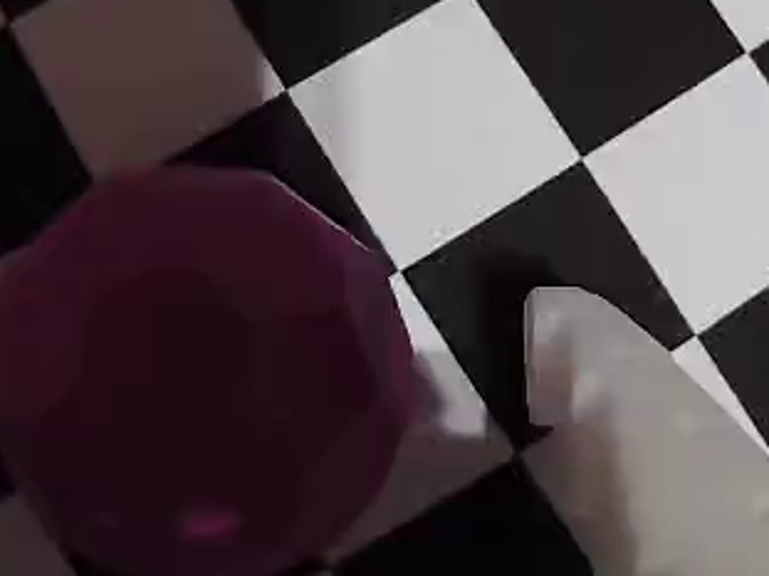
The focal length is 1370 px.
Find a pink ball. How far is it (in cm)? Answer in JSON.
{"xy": [194, 379], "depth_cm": 9.3}
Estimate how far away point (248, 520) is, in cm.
9.4
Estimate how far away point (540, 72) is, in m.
0.130
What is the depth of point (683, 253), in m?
0.126
